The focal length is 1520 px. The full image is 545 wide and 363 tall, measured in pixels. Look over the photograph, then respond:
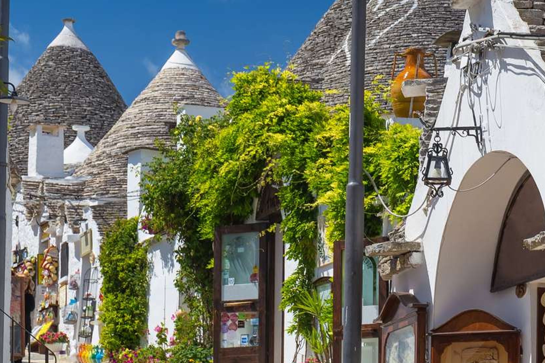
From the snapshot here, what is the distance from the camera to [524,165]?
11.3 m

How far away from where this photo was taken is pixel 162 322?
29.5 m

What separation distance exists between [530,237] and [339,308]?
9.82 meters

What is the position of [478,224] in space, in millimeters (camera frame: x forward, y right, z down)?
(12067, 1635, 337)

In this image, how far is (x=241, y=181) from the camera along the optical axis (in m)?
24.8

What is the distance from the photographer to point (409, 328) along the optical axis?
12.1 metres

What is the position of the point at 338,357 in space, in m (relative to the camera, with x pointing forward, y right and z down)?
(21.31, 0.93, 2.47)

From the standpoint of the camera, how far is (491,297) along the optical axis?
1201 cm

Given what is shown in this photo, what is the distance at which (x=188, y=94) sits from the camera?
3531cm

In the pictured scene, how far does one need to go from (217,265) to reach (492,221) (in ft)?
43.8

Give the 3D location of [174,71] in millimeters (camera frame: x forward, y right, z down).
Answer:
(36251, -2292, -2560)

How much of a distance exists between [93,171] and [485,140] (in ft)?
91.5

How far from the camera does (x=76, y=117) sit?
50.6 metres

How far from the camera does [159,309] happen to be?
97.7 feet

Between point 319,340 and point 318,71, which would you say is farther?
point 318,71

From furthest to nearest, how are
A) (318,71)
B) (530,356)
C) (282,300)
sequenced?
(318,71)
(282,300)
(530,356)

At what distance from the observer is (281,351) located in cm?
2491

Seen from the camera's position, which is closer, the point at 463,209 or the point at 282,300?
the point at 463,209

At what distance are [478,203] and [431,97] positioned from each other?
2539 millimetres

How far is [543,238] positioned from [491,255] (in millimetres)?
2270

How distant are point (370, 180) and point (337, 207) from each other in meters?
8.34

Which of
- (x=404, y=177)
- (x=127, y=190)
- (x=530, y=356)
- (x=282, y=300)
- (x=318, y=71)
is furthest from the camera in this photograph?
(x=127, y=190)

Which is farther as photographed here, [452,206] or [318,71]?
[318,71]
